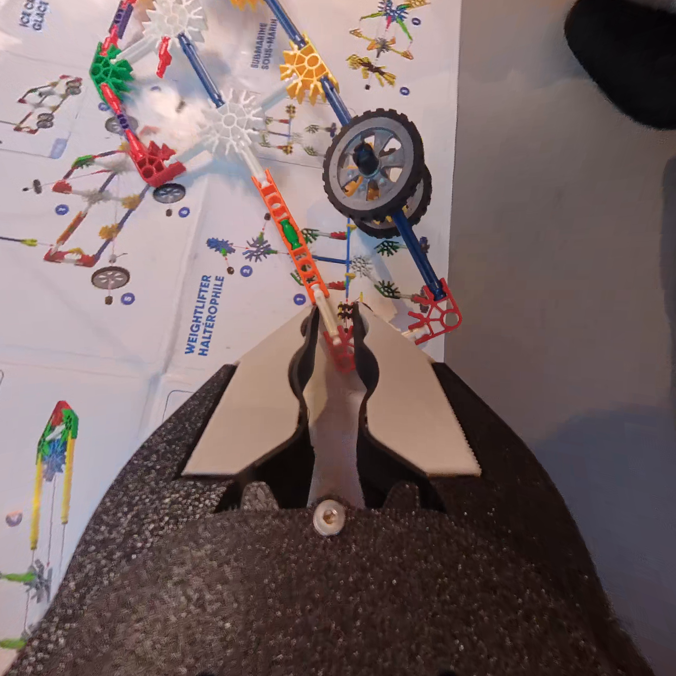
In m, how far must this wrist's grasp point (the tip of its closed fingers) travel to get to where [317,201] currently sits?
0.07

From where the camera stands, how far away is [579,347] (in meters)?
0.16

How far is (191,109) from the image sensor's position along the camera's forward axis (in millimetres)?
175

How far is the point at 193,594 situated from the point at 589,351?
207mm

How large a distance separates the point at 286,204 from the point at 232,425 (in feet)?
0.40

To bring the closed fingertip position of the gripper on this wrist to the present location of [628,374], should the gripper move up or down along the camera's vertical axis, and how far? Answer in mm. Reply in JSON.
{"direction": "down", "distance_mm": 35}

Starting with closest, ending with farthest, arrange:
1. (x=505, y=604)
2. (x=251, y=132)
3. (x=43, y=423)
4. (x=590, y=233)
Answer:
1. (x=505, y=604)
2. (x=43, y=423)
3. (x=251, y=132)
4. (x=590, y=233)

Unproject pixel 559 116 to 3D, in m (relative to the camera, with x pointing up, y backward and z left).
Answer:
(0.152, -0.195, -0.152)

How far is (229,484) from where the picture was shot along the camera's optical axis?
6.1cm

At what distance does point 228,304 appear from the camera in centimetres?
15.4

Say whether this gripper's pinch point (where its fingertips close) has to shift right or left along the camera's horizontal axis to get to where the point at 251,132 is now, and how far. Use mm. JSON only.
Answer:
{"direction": "left", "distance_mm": 48}

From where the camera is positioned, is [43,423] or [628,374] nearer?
[43,423]

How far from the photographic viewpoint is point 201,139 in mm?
159

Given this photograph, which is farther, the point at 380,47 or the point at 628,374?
the point at 380,47

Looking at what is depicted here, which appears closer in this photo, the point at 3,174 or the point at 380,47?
the point at 3,174

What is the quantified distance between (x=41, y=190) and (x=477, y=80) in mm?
280

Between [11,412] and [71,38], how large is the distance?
0.23 metres

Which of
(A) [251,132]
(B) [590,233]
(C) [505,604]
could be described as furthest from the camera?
(B) [590,233]

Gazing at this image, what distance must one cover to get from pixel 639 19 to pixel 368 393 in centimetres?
31.1

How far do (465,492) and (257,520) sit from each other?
0.04 m

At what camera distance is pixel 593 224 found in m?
0.18

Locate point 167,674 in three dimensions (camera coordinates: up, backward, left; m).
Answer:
(-0.043, -0.036, 0.022)

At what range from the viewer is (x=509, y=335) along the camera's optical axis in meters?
0.16

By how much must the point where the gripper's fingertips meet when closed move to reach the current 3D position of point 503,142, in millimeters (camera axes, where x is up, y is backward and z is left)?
(114, -35, -109)

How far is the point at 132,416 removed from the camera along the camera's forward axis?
0.453 ft

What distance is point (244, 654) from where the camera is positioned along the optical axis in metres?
0.04

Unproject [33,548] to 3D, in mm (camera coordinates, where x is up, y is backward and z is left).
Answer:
(-92, -124, 133)
